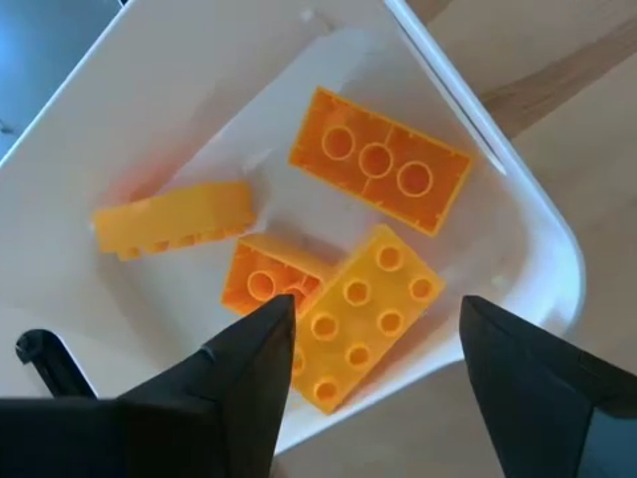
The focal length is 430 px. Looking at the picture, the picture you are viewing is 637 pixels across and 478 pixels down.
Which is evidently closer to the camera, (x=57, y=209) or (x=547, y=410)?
(x=547, y=410)

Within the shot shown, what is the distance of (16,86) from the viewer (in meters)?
1.407

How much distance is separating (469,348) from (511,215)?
8.5 cm

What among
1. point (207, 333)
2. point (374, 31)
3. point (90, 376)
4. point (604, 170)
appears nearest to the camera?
point (604, 170)

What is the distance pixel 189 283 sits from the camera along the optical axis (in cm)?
22.6

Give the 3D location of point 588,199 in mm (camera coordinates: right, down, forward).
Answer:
(102, -15, 155)

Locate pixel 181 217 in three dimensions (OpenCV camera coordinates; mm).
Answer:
(-57, -9, 185)

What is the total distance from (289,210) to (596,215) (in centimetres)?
12.5

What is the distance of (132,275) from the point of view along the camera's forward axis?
0.237 m

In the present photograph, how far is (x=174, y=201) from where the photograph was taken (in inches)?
7.28

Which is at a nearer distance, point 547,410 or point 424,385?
point 547,410

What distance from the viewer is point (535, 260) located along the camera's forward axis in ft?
0.531

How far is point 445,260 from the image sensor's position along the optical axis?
17.6cm

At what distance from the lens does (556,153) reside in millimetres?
157

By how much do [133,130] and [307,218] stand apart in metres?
0.079

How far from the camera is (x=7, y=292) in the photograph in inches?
7.40

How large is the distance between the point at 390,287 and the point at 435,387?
0.222 ft
